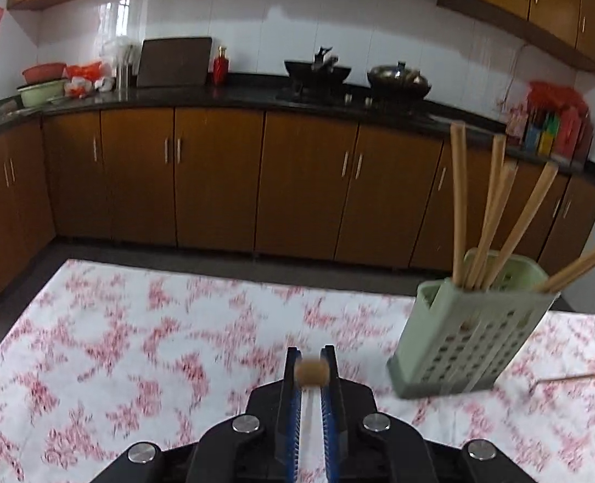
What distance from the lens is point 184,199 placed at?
1.462 meters

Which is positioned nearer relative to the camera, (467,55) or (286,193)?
(286,193)

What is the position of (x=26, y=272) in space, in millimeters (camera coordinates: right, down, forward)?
(-1376, 118, 1305)

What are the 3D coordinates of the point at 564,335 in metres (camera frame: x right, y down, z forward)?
(0.434, 0.143, 0.408)

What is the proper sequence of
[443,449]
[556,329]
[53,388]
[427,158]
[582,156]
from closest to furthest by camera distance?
1. [443,449]
2. [53,388]
3. [556,329]
4. [427,158]
5. [582,156]

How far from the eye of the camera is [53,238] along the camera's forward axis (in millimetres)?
1542

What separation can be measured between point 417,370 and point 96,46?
2.316 m

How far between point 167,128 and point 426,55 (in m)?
1.424

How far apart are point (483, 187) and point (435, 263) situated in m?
0.465

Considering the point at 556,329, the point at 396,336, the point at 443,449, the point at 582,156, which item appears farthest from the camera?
the point at 582,156

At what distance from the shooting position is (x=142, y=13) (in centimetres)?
150.6

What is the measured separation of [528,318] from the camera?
0.256 metres

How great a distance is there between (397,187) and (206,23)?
4.503ft

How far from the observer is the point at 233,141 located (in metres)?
1.339

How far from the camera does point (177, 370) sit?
301 millimetres

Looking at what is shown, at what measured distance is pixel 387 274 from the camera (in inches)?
65.36

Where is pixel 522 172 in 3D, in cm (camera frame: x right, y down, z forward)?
(107.3, -35.9, 134.7)

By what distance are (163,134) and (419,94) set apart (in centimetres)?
115.9

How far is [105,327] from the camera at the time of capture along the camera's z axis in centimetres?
33.2

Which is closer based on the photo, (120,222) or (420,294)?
(420,294)

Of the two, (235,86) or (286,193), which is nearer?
(286,193)

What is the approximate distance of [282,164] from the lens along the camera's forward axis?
138.9 centimetres

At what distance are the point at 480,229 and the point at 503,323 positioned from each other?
144.6 cm
